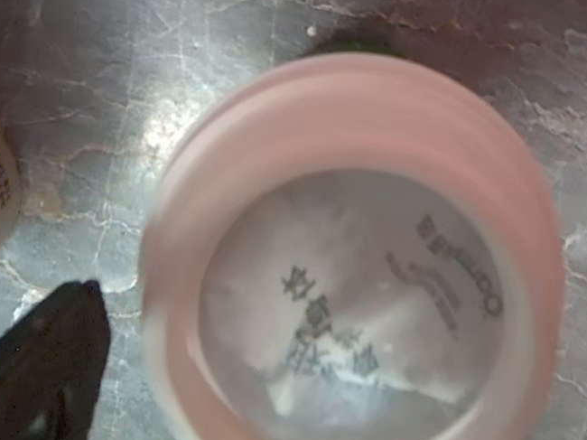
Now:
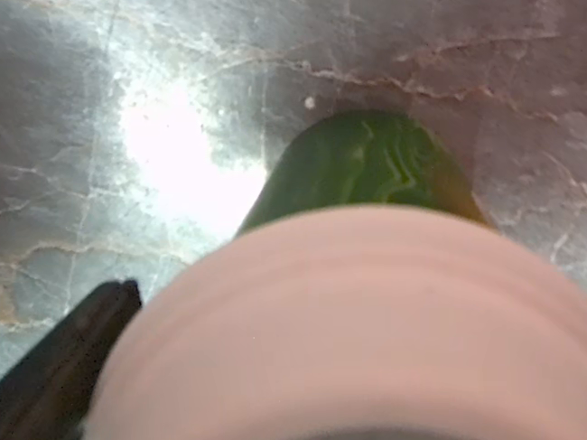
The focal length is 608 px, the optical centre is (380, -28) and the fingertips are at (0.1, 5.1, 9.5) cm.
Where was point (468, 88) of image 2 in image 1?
[441, 21]
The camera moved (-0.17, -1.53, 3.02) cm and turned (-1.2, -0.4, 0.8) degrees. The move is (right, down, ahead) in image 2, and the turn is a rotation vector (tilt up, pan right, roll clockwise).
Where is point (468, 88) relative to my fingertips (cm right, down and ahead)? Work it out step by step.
Same point in image 1: (441, 21)
Lens distortion: small
Without the rotation = (441, 21) rotated by (1.2, 0.4, -0.8) degrees = (446, 7)
Shift in y = 7 - 88 = -81 px
Pixels from centre = 7 - (-28) = 35 px
Depth = (focal length * move down - pixels from centre * move ahead) / shift = (608 * (-1.53) - 35 * 3.02) / (-81) = (-930.24 - 105.7) / (-81) = -1035.94 / (-81) = 12.8 cm
Right of the camera ~ 1.8 cm
Down from the camera ~ 2.3 cm
Offset = (right, down, depth) - fingertips = (1.8, 2.3, 12.8) - (0.1, 5.1, 9.5) = (1.7, -2.8, 3.3) cm
Between the fingers? no
